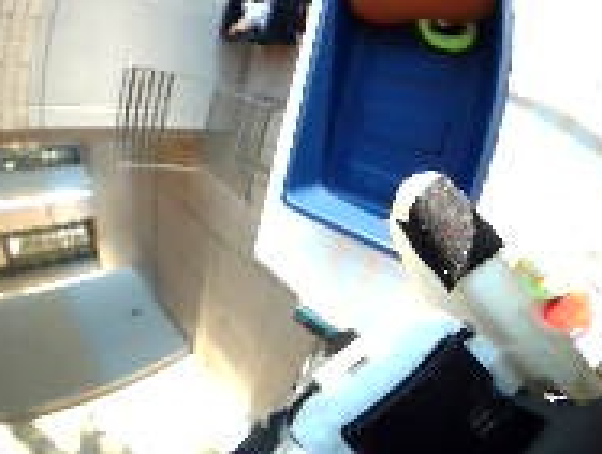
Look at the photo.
What's the camera depth reading for pixel x=452, y=111? (in centimeters)
27.0
How much is the distance from pixel x=297, y=85 to pixel x=233, y=342? (in centimeters)
243.7
If you measured straight from pixel x=404, y=75 to pixel x=494, y=123 with a ruler, what would you get? (in centimeters)
16.3
Need depth of pixel x=404, y=75 from the camera. (in centimeters)
28.9
Between pixel x=294, y=98 and pixel x=233, y=342, which is further from where the shot was taken?
pixel x=233, y=342
